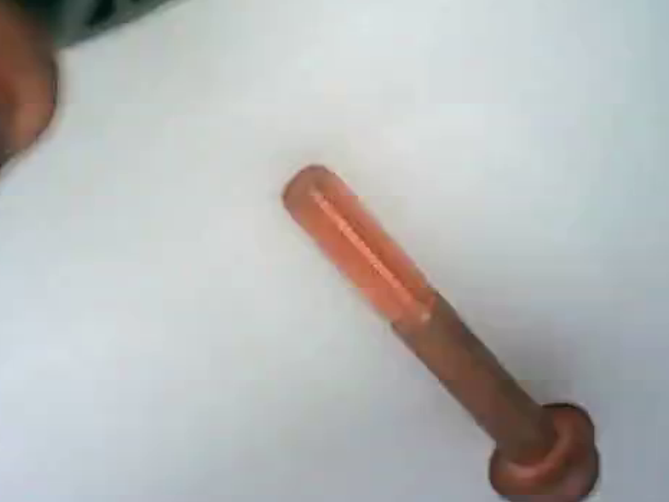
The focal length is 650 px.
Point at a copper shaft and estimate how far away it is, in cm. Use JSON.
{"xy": [320, 202], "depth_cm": 11.3}
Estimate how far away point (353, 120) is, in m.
0.118
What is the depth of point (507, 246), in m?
0.134
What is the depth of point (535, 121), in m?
0.120
